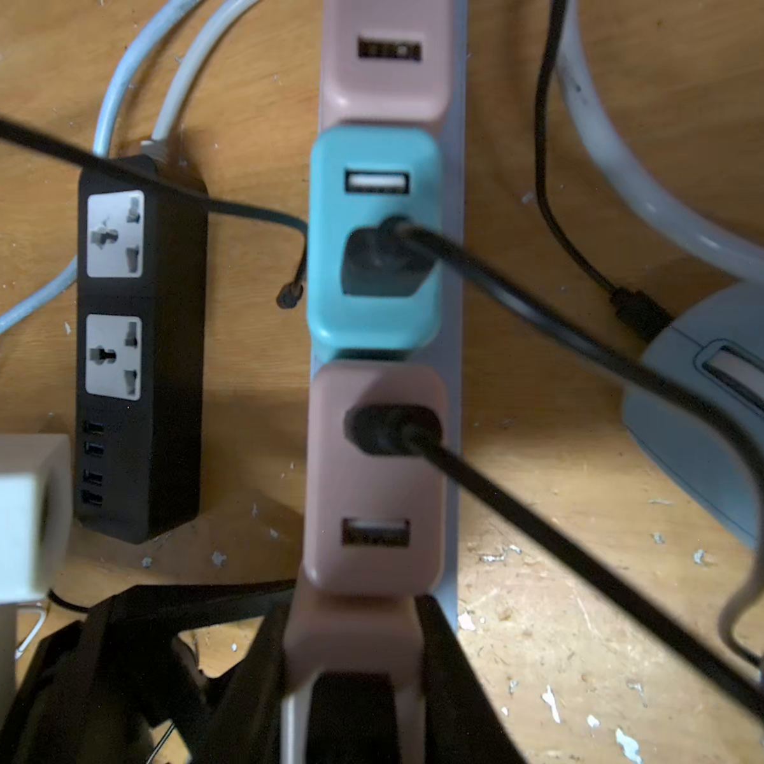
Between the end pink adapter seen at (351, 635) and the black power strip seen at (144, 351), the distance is 5.8 inches.
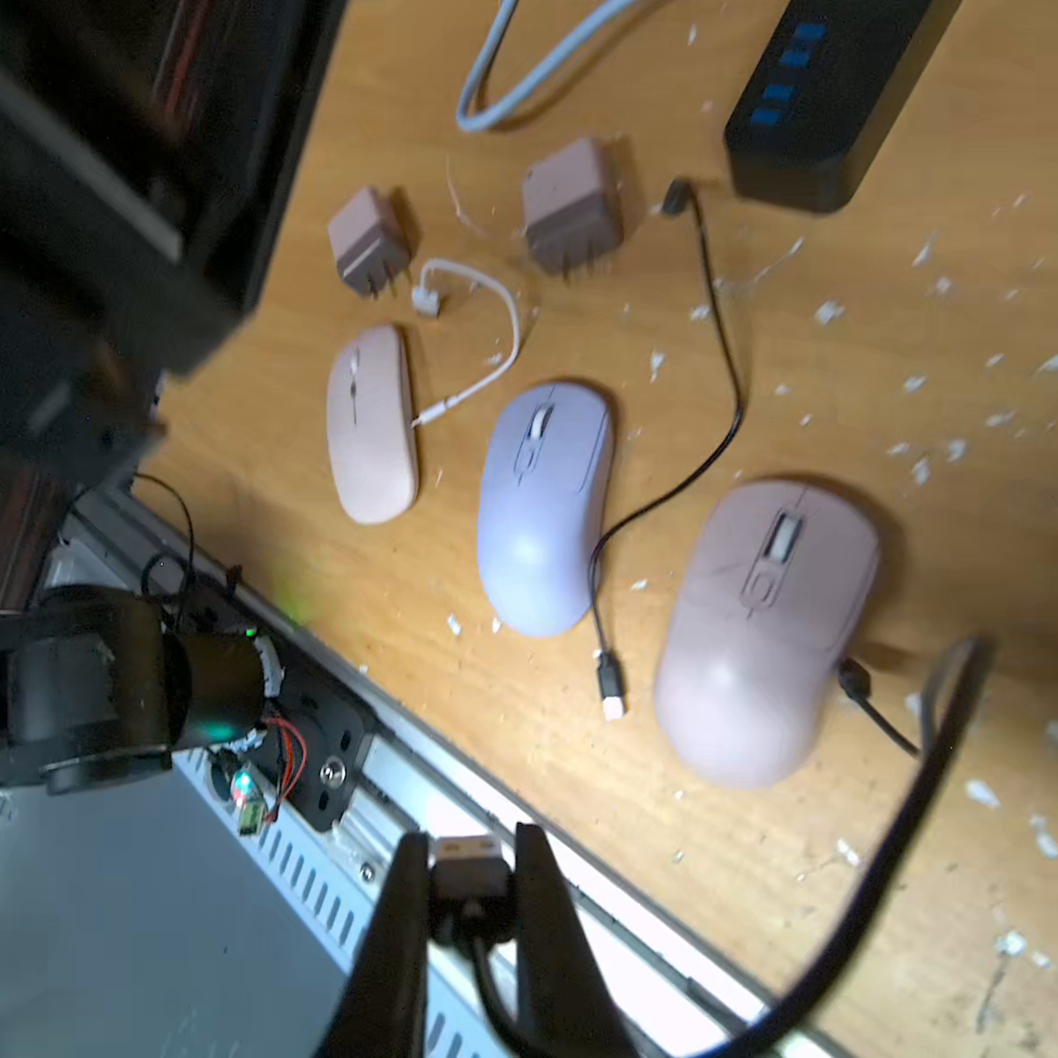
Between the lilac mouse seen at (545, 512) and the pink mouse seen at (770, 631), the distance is 3.8 inches.
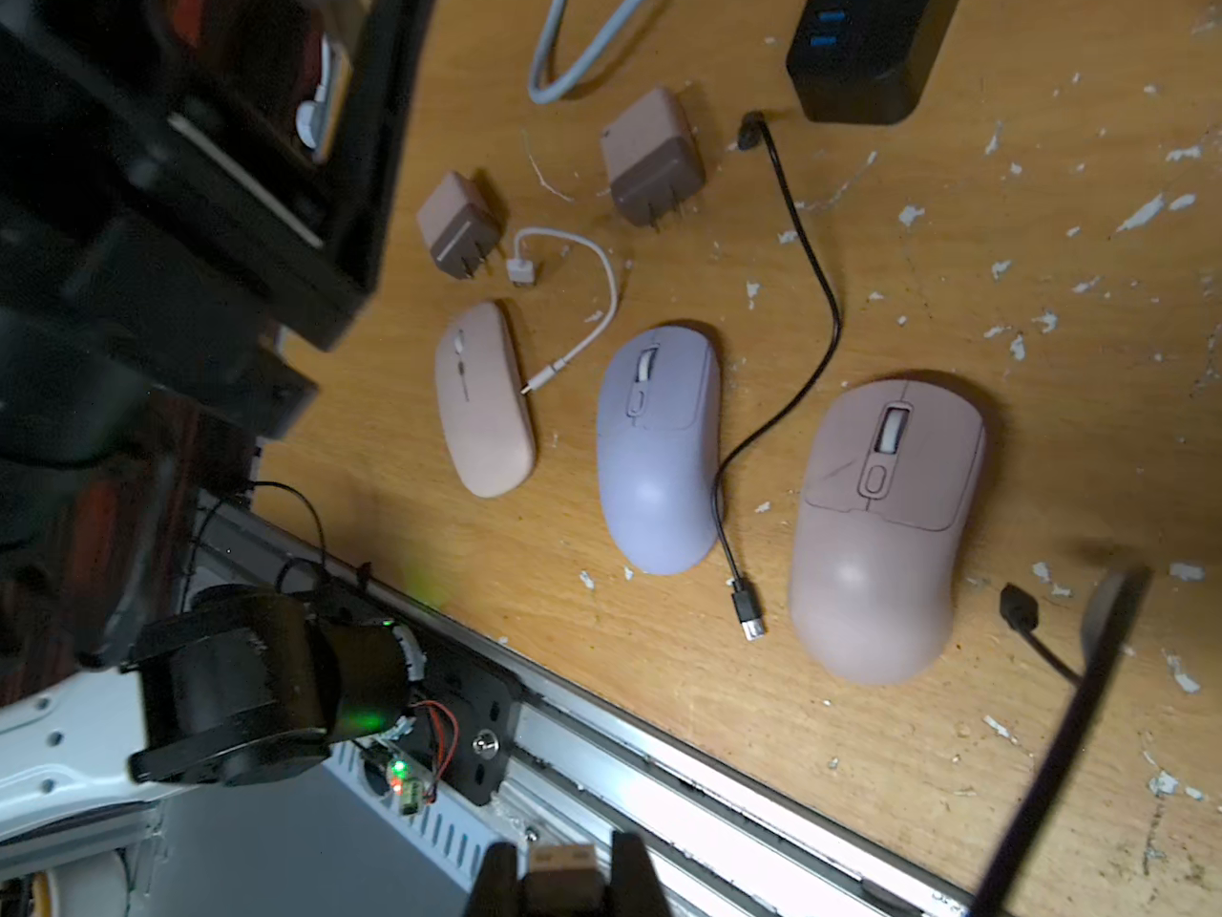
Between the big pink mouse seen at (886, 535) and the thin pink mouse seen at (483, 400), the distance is 8.6 inches.
